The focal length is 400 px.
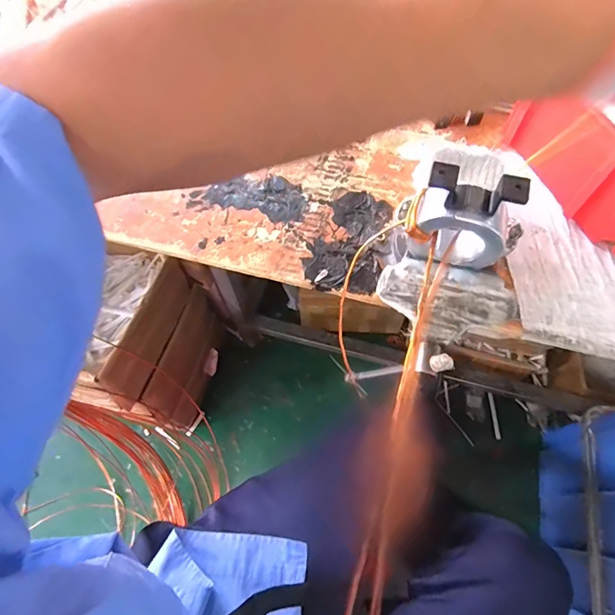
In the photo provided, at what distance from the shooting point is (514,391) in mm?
1045

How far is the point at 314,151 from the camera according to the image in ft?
0.666

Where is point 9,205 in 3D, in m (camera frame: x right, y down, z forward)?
(-0.104, -0.036, 0.141)

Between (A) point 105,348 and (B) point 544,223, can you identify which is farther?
(A) point 105,348

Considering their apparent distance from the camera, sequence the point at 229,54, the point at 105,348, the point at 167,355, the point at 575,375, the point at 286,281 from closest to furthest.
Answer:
the point at 229,54 → the point at 286,281 → the point at 105,348 → the point at 167,355 → the point at 575,375

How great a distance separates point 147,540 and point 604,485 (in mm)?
860

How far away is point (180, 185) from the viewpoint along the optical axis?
0.653ft

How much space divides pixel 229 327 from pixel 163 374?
373 mm

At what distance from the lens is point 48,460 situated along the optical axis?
1.054 m

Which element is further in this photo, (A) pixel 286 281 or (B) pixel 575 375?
(B) pixel 575 375

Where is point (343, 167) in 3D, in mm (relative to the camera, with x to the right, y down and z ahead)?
(48, -187, 540)

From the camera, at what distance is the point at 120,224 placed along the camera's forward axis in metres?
0.506

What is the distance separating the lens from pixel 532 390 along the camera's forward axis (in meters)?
1.053

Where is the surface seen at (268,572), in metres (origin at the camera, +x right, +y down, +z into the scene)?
(-0.043, 0.295, 0.449)

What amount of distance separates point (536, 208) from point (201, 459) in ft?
3.246

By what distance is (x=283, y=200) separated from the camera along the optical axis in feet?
1.714

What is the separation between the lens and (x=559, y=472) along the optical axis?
3.178 ft

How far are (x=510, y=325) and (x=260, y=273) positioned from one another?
0.288m

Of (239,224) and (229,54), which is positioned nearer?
(229,54)

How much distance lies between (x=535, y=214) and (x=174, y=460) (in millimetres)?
1023

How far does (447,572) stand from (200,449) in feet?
2.552

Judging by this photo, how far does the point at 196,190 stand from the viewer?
53.3cm

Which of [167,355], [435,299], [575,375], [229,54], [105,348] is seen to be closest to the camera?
[229,54]
